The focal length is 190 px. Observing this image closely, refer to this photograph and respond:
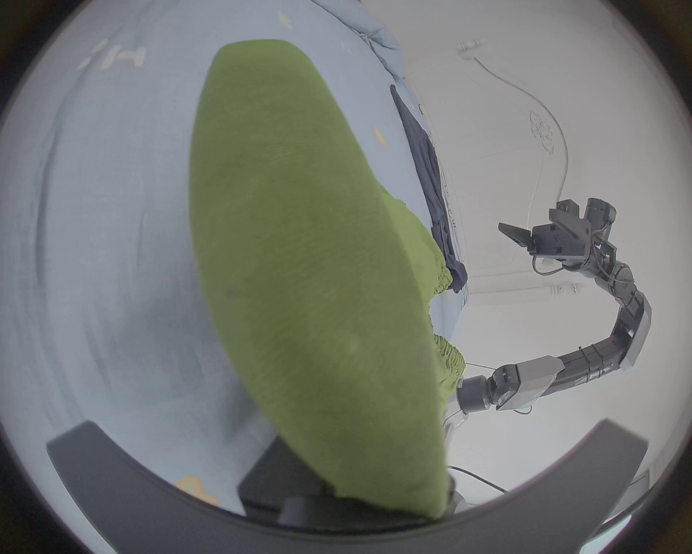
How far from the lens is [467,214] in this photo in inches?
28.73

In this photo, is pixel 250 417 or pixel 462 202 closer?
pixel 250 417

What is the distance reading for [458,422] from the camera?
309 mm

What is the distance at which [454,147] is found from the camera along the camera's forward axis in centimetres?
70.2

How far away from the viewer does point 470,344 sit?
61.8 cm

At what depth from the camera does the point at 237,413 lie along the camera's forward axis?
0.072 meters

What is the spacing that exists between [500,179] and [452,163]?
9.28 inches

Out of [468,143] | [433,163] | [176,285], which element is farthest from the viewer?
[468,143]

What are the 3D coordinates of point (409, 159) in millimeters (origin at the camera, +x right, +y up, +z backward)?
(145, 268, -367)

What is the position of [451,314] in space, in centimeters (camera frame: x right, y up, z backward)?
(31.2, -11.0, -49.9)

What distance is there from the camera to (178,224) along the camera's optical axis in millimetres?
63

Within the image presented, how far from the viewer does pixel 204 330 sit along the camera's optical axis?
0.227ft

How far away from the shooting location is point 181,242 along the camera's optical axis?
2.53 inches

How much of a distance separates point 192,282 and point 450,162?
103.6 centimetres

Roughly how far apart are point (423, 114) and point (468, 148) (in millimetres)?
330

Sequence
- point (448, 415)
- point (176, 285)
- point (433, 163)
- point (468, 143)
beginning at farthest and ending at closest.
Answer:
1. point (468, 143)
2. point (433, 163)
3. point (448, 415)
4. point (176, 285)

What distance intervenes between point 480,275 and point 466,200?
1.136 feet

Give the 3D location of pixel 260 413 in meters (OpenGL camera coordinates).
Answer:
(-0.048, -0.076, -0.083)

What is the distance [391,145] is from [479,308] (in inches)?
30.07

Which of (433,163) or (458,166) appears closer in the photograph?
(433,163)

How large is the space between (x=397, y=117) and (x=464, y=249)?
0.635m

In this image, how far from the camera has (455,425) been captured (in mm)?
304

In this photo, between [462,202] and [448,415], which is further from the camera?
[462,202]
